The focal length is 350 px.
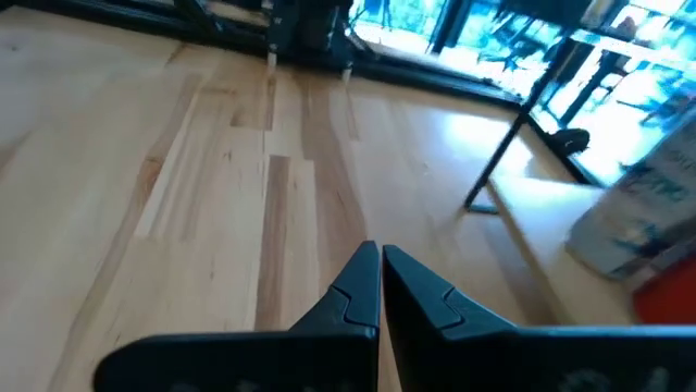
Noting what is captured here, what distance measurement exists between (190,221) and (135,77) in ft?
0.726

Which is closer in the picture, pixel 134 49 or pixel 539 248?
pixel 539 248

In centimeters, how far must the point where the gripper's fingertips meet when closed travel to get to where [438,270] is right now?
20.4

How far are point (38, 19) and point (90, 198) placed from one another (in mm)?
321

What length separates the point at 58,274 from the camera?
212 millimetres

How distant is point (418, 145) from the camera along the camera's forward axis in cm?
44.2

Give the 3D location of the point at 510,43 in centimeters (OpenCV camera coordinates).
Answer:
(137.3, -135.7, 308.7)

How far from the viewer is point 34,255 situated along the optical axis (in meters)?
0.216

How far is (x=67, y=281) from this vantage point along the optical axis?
0.690ft

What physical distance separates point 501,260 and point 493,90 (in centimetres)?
38.8

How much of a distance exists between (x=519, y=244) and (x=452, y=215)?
0.079 metres

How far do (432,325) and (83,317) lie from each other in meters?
0.223

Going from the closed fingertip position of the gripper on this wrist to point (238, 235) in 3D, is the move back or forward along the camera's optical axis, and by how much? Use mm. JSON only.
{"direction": "forward", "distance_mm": 160}

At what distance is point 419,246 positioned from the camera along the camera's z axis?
313 millimetres

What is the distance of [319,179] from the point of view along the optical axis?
0.343 m

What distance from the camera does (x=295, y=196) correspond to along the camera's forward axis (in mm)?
317

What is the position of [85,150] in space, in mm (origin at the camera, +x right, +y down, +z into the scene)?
(-223, -38, 288)

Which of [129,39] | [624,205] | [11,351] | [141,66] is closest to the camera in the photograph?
[11,351]

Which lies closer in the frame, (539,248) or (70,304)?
(70,304)

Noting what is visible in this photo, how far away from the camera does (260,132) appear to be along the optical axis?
372 millimetres

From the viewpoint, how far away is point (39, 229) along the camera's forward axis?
22.9 cm

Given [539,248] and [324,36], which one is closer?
[539,248]

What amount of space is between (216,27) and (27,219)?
348mm

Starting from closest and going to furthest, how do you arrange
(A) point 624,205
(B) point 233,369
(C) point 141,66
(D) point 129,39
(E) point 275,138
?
(B) point 233,369, (A) point 624,205, (E) point 275,138, (C) point 141,66, (D) point 129,39

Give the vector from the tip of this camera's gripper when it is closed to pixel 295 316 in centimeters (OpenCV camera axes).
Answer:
(-5.0, 6.1, 12.5)

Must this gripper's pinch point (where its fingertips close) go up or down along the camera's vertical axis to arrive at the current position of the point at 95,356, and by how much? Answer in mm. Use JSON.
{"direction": "down", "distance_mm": 67}

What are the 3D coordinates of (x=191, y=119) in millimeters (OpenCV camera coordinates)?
(-166, -79, 357)
